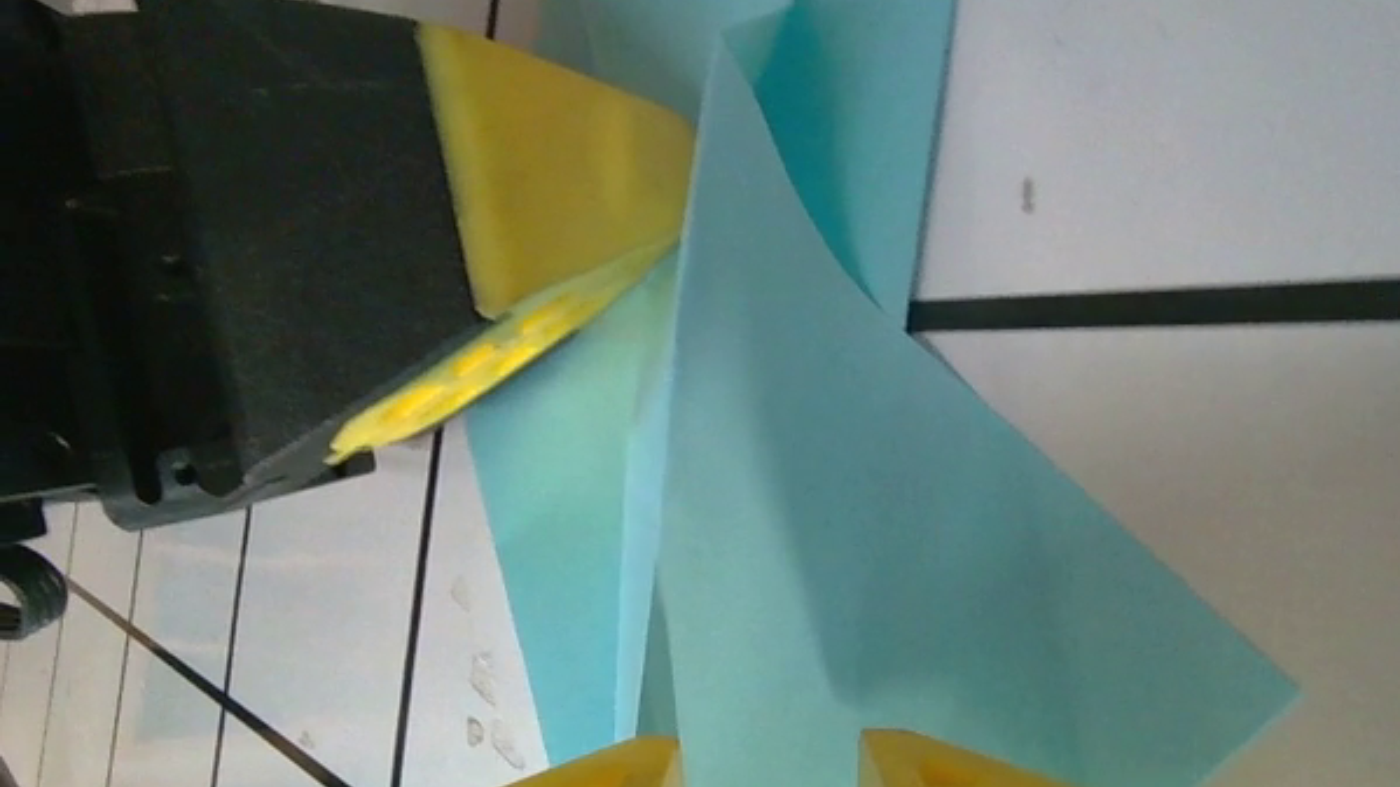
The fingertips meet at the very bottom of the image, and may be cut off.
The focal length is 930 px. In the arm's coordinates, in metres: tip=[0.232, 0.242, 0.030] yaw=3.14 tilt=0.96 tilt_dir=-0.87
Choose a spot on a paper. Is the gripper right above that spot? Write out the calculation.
Paper: at (777, 538)
Where the gripper would land: (891, 759)
Error right in the image ≈ -0.013 m
Error up in the image ≈ 0.027 m
Image right, in the arm's axes = (cos(yaw), sin(yaw)) = (cos(3.14), sin(3.14)) = (-1.000, 0.002)
Image up, in the arm's axes = (-sin(yaw), cos(yaw)) = (-0.002, -1.000)
Move = error right × image right + error up × image up = -0.013 × (-1.000, 0.002) + 0.027 × (-0.002, -1.000) = (0.013, -0.027) m
Target = tip + move = (0.232, 0.242) + (0.013, -0.027) = (0.245, 0.215) m
Distance to move = √(0.013² + (-0.027)²) = 0.030 m
Lined up (within 0.02 m)? 0.030 ≥ 0.02, so no
